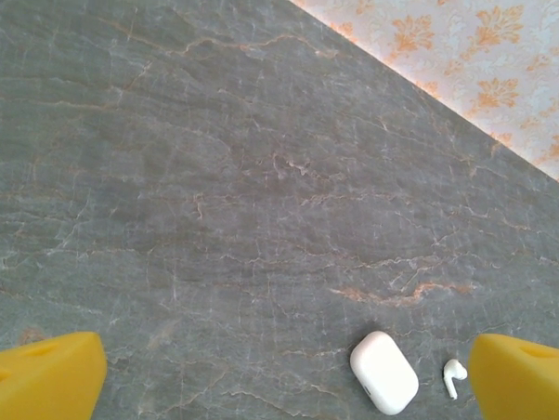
<question>How far off is the spot at pixel (x=253, y=222) from whoever took this picture? Measure in metres. Roughly is fine. Number only.</question>
<answer>0.31</answer>
<question>The spot at pixel (x=129, y=264) — depth? Measure in metres. Roughly is fine. Number only.</question>
<answer>0.26</answer>
<question>At what distance from the camera does the spot at pixel (x=70, y=216) appear? Measure in metres. Roughly is fine. Number only.</question>
<answer>0.26</answer>
<question>How far away from the viewer does the spot at pixel (x=176, y=194) sit? Measure in metres. Roughly is fine. Number only.</question>
<answer>0.29</answer>
<question>depth from camera for the spot at pixel (x=315, y=124)
Measure in metres. Roughly is fine. Number only.</question>
<answer>0.38</answer>
